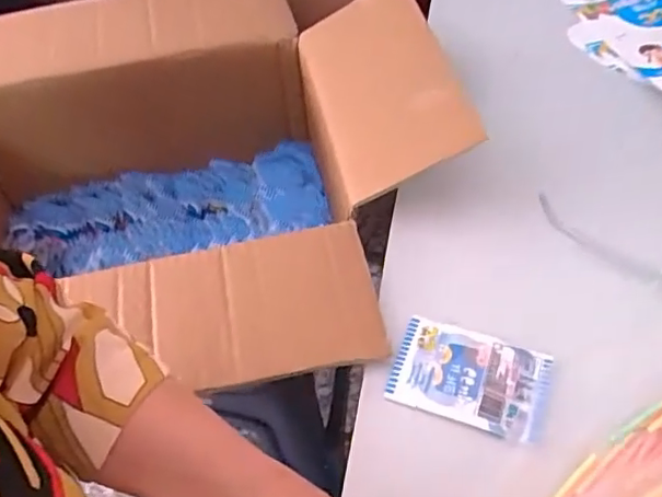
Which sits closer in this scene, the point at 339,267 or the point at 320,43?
the point at 339,267

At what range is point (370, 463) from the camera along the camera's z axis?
1.328 ft

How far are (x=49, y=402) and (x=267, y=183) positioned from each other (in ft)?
1.58

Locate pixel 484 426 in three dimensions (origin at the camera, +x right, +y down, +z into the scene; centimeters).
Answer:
(10.1, 11.7, 40.8)

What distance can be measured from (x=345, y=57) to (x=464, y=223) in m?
0.20

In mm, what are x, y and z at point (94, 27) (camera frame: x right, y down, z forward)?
(-253, -236, 662)

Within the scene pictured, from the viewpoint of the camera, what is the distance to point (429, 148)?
571 millimetres

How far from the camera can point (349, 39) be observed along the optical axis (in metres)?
0.58

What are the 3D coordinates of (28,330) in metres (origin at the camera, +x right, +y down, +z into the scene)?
(-0.145, 0.039, 0.296)

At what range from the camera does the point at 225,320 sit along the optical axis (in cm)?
46.3

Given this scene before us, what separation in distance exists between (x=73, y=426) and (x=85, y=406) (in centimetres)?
1.2

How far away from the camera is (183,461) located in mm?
292

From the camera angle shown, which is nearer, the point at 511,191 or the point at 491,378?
the point at 491,378

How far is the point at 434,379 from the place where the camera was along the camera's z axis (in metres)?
0.43

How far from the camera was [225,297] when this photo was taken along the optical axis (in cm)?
47.4

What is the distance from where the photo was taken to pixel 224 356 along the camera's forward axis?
0.45 meters

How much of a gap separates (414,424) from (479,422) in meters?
0.04

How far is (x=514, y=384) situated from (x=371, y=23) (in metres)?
0.33

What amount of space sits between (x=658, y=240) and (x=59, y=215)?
2.047 feet

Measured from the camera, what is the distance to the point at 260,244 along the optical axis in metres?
0.49

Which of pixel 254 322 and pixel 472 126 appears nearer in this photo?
pixel 254 322

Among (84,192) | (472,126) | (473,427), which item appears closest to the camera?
(473,427)

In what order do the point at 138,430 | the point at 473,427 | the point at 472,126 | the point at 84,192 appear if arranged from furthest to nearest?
the point at 84,192
the point at 472,126
the point at 473,427
the point at 138,430
